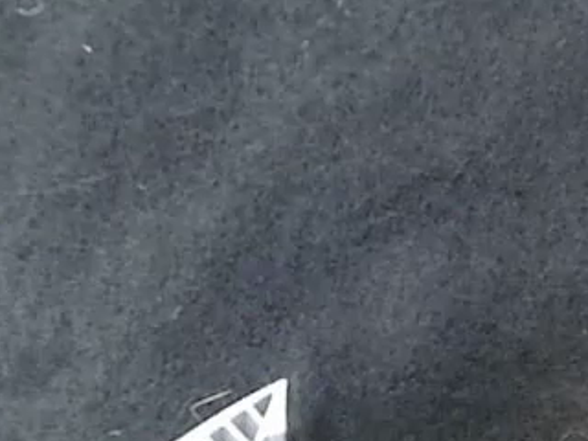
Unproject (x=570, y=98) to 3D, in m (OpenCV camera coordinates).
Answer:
(0.040, -0.018, 0.122)

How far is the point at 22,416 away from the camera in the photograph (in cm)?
12.7

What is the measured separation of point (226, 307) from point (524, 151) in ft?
0.16

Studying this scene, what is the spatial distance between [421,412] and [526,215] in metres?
0.03

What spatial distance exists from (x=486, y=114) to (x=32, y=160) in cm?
6.7

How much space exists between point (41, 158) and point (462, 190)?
6.2cm

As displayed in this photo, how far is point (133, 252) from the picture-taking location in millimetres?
125

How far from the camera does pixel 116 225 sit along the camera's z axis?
0.12m

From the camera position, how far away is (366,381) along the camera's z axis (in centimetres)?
12.5

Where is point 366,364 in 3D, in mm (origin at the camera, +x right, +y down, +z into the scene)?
(11, 22, 125)

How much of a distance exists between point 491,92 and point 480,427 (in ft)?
0.16

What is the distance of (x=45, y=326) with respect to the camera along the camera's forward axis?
12.6 cm

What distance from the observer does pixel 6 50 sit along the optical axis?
12.5 cm

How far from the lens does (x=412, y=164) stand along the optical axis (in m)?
0.12

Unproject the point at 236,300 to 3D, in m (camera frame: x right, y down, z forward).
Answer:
(-0.009, 0.012, 0.125)

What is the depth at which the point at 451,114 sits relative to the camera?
12.3 centimetres

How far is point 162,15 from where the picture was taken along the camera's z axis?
0.407 feet
